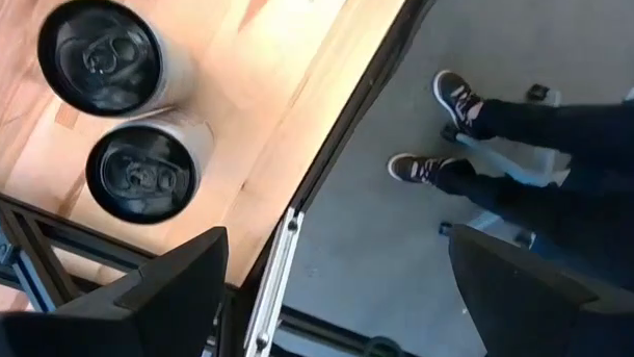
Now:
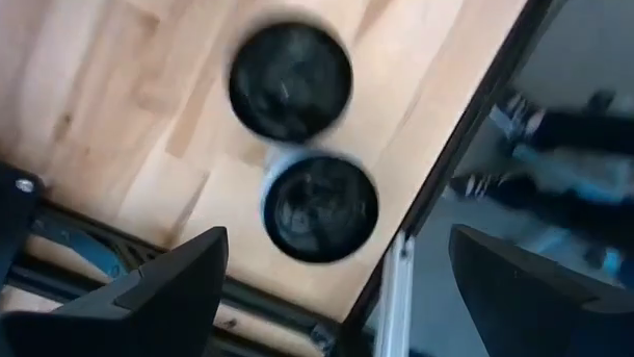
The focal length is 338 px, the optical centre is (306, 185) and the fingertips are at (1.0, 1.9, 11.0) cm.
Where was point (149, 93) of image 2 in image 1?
[34, 63]
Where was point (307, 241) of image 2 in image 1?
[134, 205]
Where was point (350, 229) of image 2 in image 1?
[175, 195]
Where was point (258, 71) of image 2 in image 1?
[69, 46]
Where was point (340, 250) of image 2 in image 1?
[166, 213]
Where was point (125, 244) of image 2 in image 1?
[12, 210]
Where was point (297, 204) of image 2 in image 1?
[120, 171]
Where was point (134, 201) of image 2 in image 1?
[25, 169]
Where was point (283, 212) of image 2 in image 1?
[109, 179]
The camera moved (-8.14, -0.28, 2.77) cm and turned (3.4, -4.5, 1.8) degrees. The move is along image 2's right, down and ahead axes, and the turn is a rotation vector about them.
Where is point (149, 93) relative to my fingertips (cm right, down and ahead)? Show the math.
In image 1: (34, 63)
Lens distortion: small
Without the rotation = (34, 63) rotated by (-3.4, 4.5, -1.8) degrees = (76, 99)
Disparity in x = 76 - 149 = -73 px
Pixels from centre = 76 - 306 = -230 px
Depth = (focal length * move right - pixels from centre * move ahead) / disparity = (338 * (-8.14) - (-230) * 2.77) / (-73) = (-2751.32 - (-637.1)) / (-73) = -2114.22 / (-73) = 29.0 cm
Right of the camera ≈ -13.6 cm
Down from the camera ≈ -7.9 cm
Offset = (right, down, depth) - fingertips = (-13.6, -7.9, 29.0) - (1.0, 1.9, 11.0) = (-14.6, -9.8, 18.0) cm
Is that point where the fingertips would close? no
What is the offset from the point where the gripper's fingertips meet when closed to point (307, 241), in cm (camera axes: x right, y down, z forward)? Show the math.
In image 1: (134, 205)
Lens distortion: small
Without the rotation = (134, 205) rotated by (-3.4, 4.5, -1.8) degrees = (166, 229)
Disparity in x = 166 - 307 = -141 px
Pixels from centre = 166 - 306 = -140 px
Depth = (focal length * move right - pixels from centre * move ahead) / disparity = (338 * (-8.14) - (-140) * 2.77) / (-141) = (-2751.32 - (-387.8)) / (-141) = -2363.52 / (-141) = 16.8 cm
Right of the camera = (x - centre x) * depth / focal length = (307 - 306) * 16.8 / 338 = 0.0 cm
Down from the camera = (y - centre y) * depth / focal length = (241 - 185) * 16.8 / 338 = 2.8 cm
Offset = (right, down, depth) - fingertips = (0.0, 2.8, 16.8) - (1.0, 1.9, 11.0) = (-1.0, 0.9, 5.8) cm
Is that point where the fingertips would close? no
